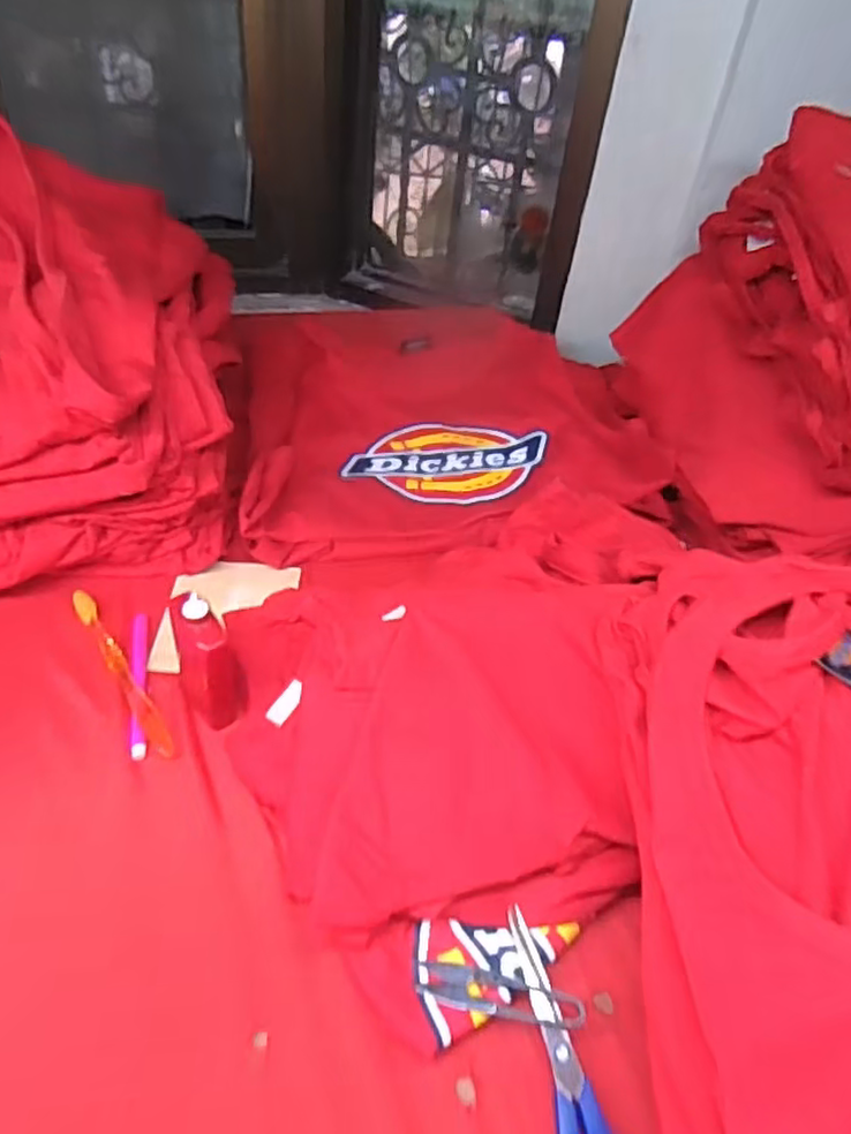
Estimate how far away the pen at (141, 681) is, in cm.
58.1
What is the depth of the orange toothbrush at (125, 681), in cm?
58.4
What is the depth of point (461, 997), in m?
0.44
